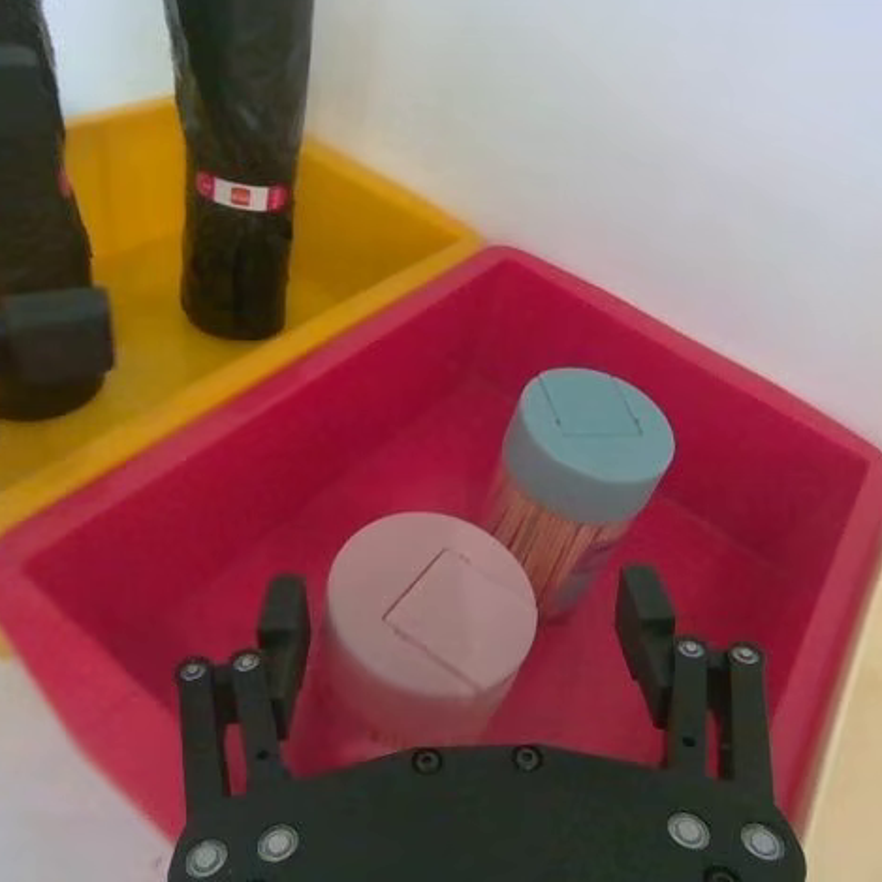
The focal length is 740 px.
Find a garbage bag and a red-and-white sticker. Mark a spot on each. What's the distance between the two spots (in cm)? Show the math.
Garbage bag: pixel (241, 31), depth ≈ 23.4 cm
Red-and-white sticker: pixel (241, 196), depth ≈ 27.9 cm
Difference across the image ≈ 4.1 cm
Depth difference = 27.9 - 23.4 = 4.5 cm
Total distance = sqrt(difference across the image^2 + depth difference^2) = sqrt(4.1^2 + 4.5^2) = 6.1 cm
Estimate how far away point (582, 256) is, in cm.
30.8
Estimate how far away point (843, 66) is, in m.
0.23
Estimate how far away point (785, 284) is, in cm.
27.0
